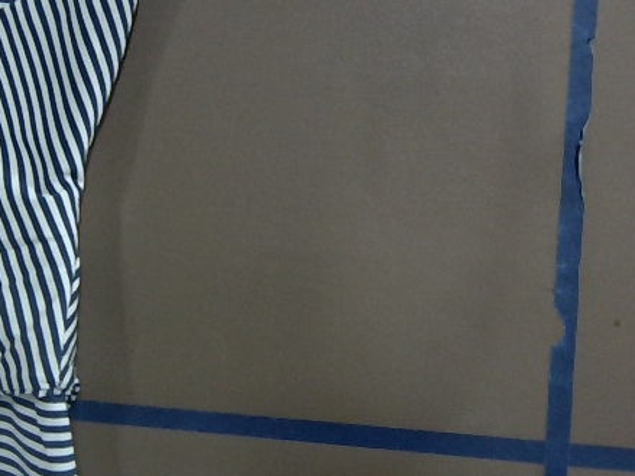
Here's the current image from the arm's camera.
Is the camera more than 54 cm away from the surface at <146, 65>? nope
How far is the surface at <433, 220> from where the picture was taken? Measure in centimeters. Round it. about 29 cm
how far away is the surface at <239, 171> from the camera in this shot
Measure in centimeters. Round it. about 30 cm
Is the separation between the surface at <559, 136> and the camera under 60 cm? yep
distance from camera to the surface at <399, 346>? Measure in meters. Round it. about 0.30 m
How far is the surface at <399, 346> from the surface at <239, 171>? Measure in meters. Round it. about 0.10 m
